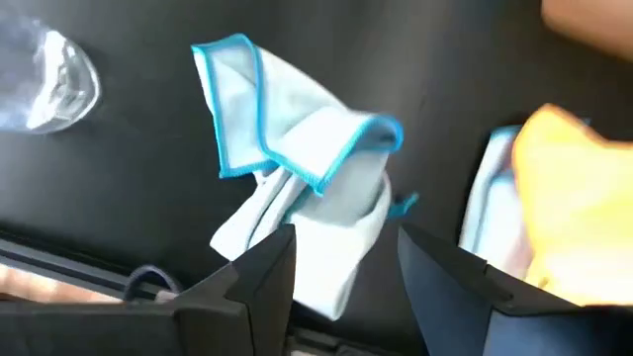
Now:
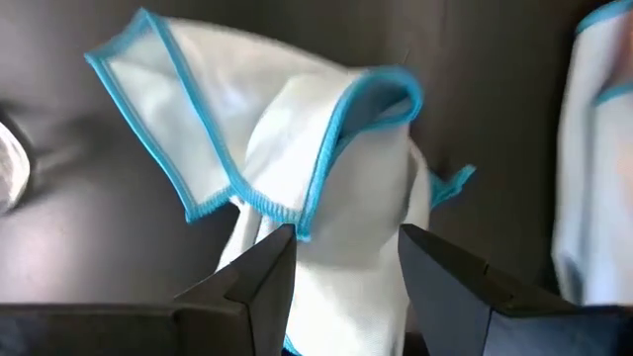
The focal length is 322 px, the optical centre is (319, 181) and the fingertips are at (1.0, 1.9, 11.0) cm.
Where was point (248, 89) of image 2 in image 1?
[295, 105]
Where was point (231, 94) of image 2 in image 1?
[283, 104]
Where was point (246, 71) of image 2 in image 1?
[298, 93]
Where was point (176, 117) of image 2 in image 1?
[239, 106]
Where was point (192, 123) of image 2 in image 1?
[248, 114]
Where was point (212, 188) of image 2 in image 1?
[243, 161]
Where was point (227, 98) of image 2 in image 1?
[280, 106]
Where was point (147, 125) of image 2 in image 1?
[221, 103]
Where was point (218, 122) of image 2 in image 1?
[267, 118]
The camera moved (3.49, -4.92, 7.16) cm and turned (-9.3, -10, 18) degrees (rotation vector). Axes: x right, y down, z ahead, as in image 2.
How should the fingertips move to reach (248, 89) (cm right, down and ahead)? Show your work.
Match in image 1: (295, 105)
Lens distortion: small
Without the rotation = (295, 105) rotated by (9.3, 10, -18) degrees = (319, 51)
Disparity in x = 319 − 248 = 71 px
Pixels from centre = 319 − 319 = 0 px
Depth = (focal length × move right − pixels from centre × move ahead) / disparity = (322 × 3.49 − 0 × 7.16) / 71 = (1123.78 − 0) / 71 = 1123.78 / 71 = 15.8 cm
Right of the camera = (x − centre x) × depth / focal length = (248 − 319) × 15.8 / 322 = -3.5 cm
Down from the camera = (y − centre y) × depth / focal length = (89 − 181) × 15.8 / 322 = -4.5 cm
From the fingertips = (right, down, depth) − fingertips = (-3.5, -4.5, 15.8) − (1.0, 1.9, 11.0) = (-4.5, -6.4, 4.8) cm
If I closed now, would that point be between the fingertips? no
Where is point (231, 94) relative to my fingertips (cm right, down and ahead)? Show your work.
Match in image 1: (283, 104)
Lens distortion: small
Without the rotation = (283, 104) rotated by (9.3, 10, -18) degrees = (307, 55)
Disparity in x = 307 − 231 = 76 px
Pixels from centre = 307 − 319 = -12 px
Depth = (focal length × move right − pixels from centre × move ahead) / disparity = (322 × 3.49 − (-12) × 7.16) / 76 = (1123.78 − (-85.92)) / 76 = 1209.7 / 76 = 15.9 cm
Right of the camera = (x − centre x) × depth / focal length = (231 − 319) × 15.9 / 322 = -4.3 cm
Down from the camera = (y − centre y) × depth / focal length = (94 − 181) × 15.9 / 322 = -4.3 cm
From the fingertips = (right, down, depth) − fingertips = (-4.3, -4.3, 15.9) − (1.0, 1.9, 11.0) = (-5.3, -6.2, 4.9) cm
If I closed now, would that point be between the fingertips? no
